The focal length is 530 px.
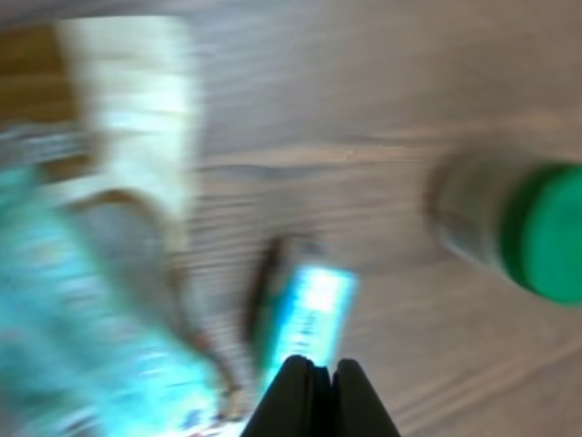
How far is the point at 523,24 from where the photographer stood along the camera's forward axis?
0.288 metres

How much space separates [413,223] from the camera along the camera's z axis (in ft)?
0.982

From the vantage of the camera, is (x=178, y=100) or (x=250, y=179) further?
(x=250, y=179)

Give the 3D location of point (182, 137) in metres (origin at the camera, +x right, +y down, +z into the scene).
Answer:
(-0.046, -0.035, 0.229)

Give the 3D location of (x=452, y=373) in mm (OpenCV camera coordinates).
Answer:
(104, 99, 334)

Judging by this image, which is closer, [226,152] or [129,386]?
[129,386]

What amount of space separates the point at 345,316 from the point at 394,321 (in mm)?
32

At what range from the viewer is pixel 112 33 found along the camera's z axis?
21.6 centimetres

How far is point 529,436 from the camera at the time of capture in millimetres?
369

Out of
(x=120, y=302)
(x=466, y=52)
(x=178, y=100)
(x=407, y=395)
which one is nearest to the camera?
(x=120, y=302)

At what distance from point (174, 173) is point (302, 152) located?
2.76 inches

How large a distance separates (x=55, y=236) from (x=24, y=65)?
68 mm

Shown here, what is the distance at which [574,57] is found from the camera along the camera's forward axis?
303 mm

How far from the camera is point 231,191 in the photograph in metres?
0.264

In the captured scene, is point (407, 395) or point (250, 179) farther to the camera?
point (407, 395)

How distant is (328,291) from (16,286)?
0.401 feet

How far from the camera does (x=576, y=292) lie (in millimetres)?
234

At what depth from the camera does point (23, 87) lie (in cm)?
19.9

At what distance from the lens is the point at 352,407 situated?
73 mm

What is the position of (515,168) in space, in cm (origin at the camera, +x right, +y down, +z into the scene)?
(11.0, -2.5, 25.0)

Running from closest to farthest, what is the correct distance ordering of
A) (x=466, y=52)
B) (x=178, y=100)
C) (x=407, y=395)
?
1. (x=178, y=100)
2. (x=466, y=52)
3. (x=407, y=395)

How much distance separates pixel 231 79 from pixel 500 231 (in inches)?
5.75

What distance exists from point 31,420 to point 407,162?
0.703ft
